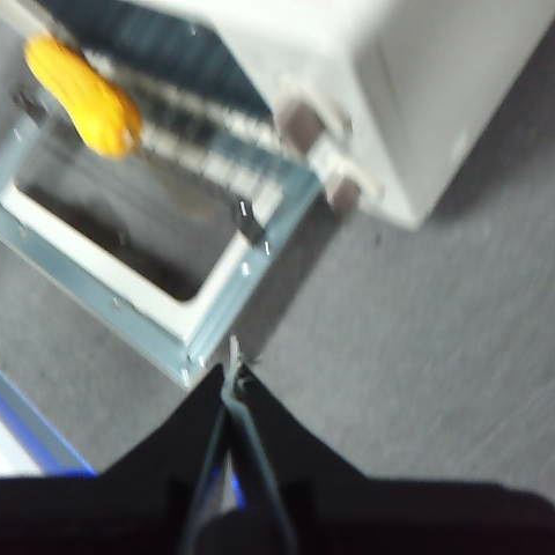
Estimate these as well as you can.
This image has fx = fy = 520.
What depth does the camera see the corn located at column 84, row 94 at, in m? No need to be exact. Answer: Its depth is about 0.33 meters.
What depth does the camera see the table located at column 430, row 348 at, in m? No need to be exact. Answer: Its depth is about 0.31 meters.
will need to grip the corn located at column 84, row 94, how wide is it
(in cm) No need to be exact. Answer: Just about 3 centimeters.
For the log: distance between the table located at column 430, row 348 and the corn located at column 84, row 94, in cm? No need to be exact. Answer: It comes to 26 centimeters.
